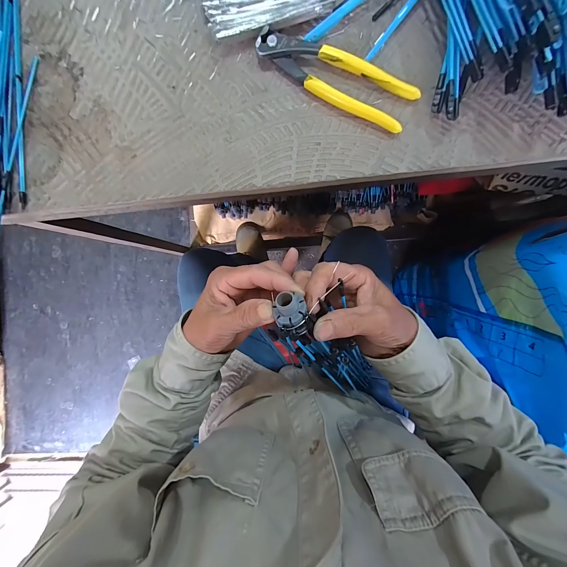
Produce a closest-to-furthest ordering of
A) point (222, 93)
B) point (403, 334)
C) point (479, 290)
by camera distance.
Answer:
point (403, 334)
point (222, 93)
point (479, 290)

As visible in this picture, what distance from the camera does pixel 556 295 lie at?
14.85 inches

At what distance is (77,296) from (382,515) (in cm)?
128.0

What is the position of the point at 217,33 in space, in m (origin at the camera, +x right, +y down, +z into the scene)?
(-0.068, -0.256, 0.275)

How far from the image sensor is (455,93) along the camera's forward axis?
0.247m

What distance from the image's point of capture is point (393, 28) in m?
0.262

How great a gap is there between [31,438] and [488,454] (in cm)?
155.4

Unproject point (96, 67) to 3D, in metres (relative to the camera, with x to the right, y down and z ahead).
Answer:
(-0.206, -0.237, 0.295)

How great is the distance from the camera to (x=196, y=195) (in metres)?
0.290

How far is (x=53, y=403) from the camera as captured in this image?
1.094 metres

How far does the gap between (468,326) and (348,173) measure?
465mm

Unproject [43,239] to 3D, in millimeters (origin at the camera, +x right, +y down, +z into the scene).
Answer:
(-970, -179, 1082)

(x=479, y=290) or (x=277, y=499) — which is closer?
(x=277, y=499)

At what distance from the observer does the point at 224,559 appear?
0.152 meters

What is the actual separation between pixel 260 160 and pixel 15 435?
153.2 cm

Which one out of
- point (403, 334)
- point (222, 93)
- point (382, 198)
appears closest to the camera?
point (403, 334)

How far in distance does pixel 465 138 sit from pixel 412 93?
0.068 meters

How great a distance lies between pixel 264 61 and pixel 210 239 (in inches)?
26.66

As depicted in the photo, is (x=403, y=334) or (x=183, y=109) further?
(x=183, y=109)

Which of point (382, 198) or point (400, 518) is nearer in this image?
point (400, 518)

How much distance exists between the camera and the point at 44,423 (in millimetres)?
1094

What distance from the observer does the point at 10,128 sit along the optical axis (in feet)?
0.974

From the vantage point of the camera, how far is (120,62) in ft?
0.966
